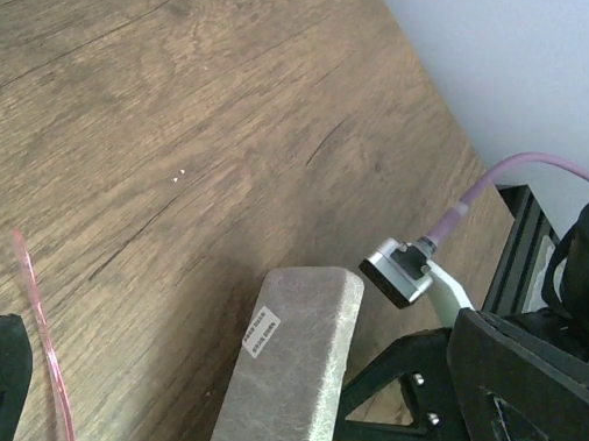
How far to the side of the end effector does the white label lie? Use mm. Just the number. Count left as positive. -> -15
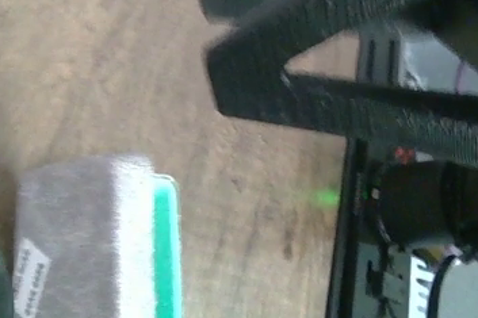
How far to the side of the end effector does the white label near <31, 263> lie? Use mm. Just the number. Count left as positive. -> 84
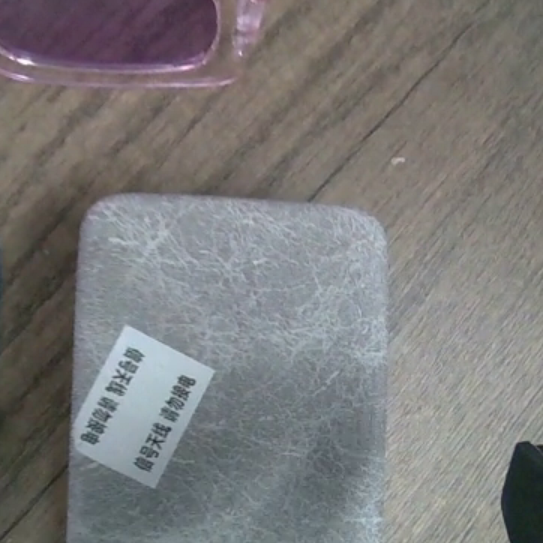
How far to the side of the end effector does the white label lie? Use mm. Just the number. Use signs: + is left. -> 17
